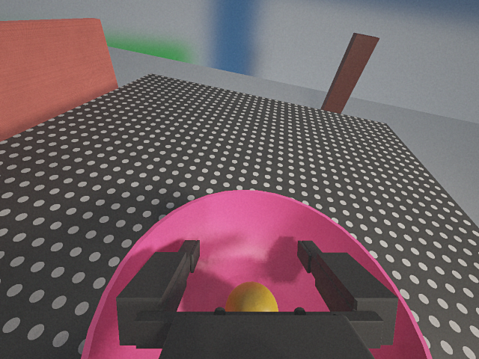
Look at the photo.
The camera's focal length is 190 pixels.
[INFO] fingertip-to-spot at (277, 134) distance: 12 inches
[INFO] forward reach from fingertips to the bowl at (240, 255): 1 inch
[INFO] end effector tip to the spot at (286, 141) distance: 11 inches
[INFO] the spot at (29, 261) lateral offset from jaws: Left by 8 inches
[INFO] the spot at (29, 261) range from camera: 7 inches
